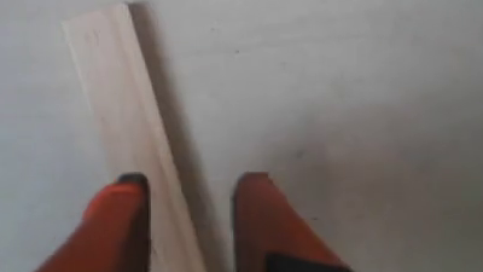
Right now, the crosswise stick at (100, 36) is 59 mm from the gripper tips.
